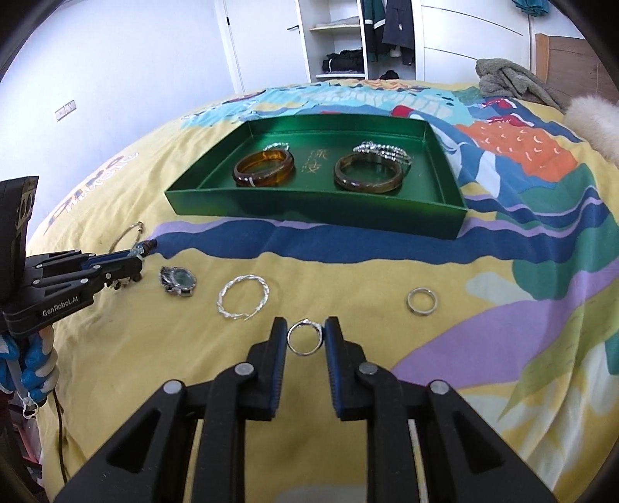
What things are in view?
Rings, bangles, bracelets, green tray, robot grippers, patterned bedspread, wardrobe, grey cloth

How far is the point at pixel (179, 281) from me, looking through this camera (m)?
In camera coordinates, the point at pixel (179, 281) has a depth of 0.178 metres.

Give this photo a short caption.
Robot grippers sorting jewelry on a bed

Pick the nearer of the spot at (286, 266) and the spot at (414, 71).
Of the spot at (286, 266) and the spot at (414, 71), the lower depth value goes to the spot at (286, 266).

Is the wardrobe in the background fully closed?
No, one section is open

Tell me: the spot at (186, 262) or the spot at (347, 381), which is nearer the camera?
When the spot at (186, 262) and the spot at (347, 381) are compared by distance to the camera, the closer is the spot at (347, 381).

